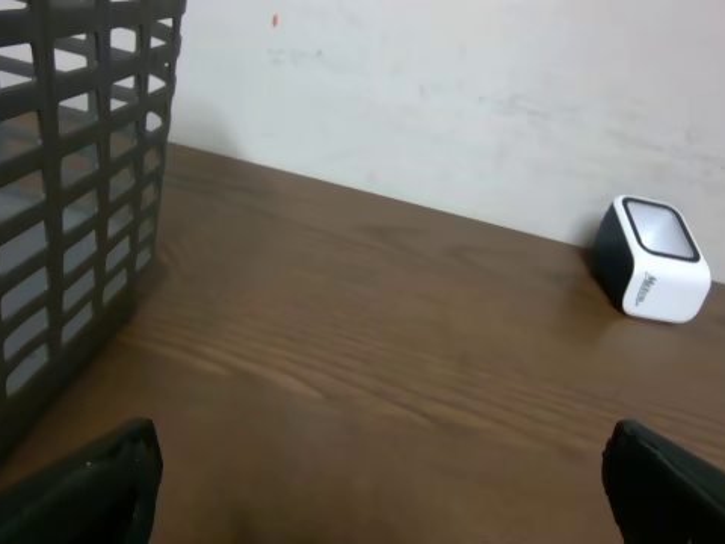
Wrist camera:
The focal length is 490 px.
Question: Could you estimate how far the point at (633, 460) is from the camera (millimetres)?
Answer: ~82 millimetres

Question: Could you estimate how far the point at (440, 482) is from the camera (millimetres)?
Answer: ~282 millimetres

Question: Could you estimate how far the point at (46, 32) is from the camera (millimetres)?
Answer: ~170 millimetres

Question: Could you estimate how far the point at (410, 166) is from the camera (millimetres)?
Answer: ~599 millimetres

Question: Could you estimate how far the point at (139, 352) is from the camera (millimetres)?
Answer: ~321 millimetres

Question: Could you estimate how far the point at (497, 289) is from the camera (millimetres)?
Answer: ~480 millimetres

